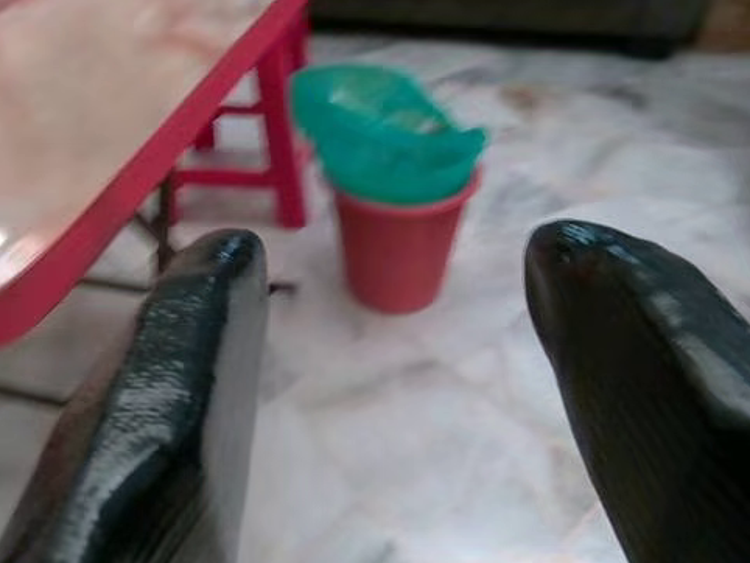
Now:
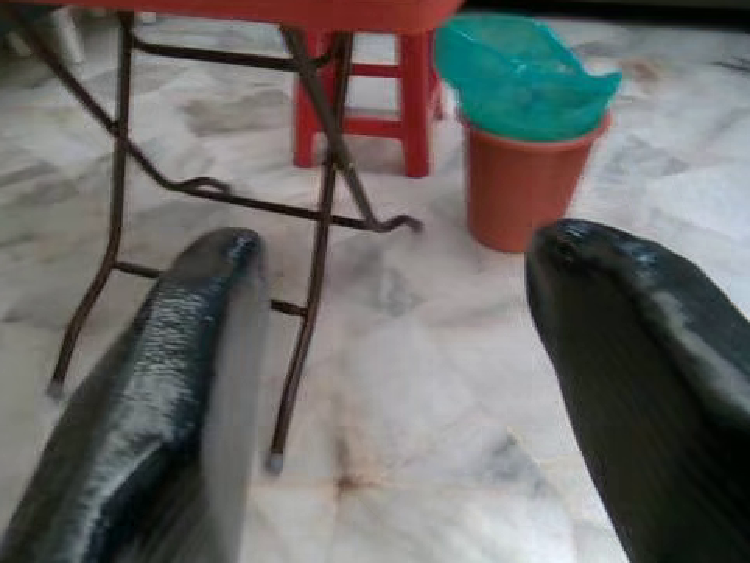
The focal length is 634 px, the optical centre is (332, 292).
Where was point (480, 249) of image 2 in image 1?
[358, 312]
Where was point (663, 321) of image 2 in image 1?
on the gripper
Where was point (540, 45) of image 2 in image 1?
[403, 98]
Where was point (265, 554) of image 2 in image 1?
out of view
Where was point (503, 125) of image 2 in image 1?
[366, 187]
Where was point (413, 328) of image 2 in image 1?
[284, 414]
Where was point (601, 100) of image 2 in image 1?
[468, 158]
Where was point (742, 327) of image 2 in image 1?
on the gripper
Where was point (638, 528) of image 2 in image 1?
on the gripper
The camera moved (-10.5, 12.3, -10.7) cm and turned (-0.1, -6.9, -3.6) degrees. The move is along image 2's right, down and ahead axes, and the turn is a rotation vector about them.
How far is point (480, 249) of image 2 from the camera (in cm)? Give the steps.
In image 1: (358, 312)
Lens distortion: small
Without the rotation = (358, 312) rotated by (0.1, 6.9, 3.6) degrees = (434, 315)
Disparity in y = 315 - 249 = 66 px
Pixels from centre = 315 - 292 = 23 px
Depth = (focal length * move down - pixels from centre * move ahead) / disparity = (634 * 12.3 - 23 * (-10.7)) / 66 = (7798.2 - (-246.1)) / 66 = 8044.3 / 66 = 121.9 cm
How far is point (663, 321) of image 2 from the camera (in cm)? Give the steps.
In image 1: it moves with the camera, so can't triangulate
Depth by eye ~ 6.5 cm
